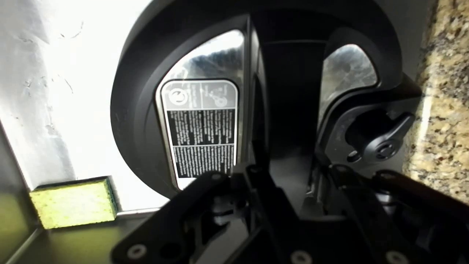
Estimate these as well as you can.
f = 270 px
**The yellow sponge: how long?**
122 mm

